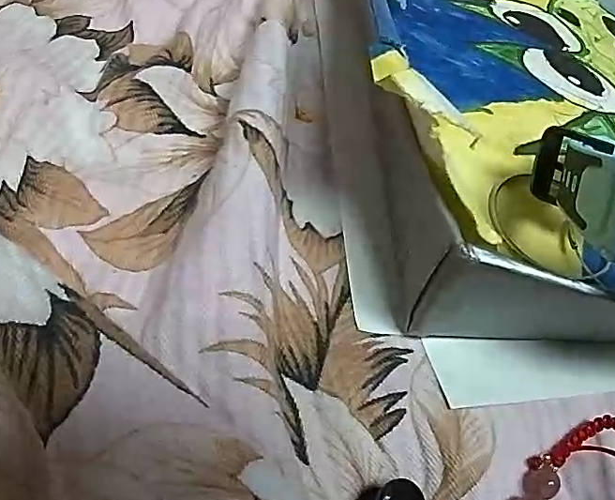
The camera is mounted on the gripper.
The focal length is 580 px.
(1) Which sits closer to the camera, the point at (x=488, y=467) or the point at (x=337, y=314), in this frame?
Solution: the point at (x=488, y=467)
(2) Checking: how far is the point at (x=401, y=3) from my camera right now?
Solution: 8.6 inches
(3) From the camera, how far is the point at (x=503, y=498)?
Solution: 4.6 inches
(4) How far are the point at (x=503, y=498) and the point at (x=488, y=467) from each other?
Solution: 0.3 inches
(5) Give me the range from the camera to the point at (x=162, y=404).
Solution: 4.2 inches
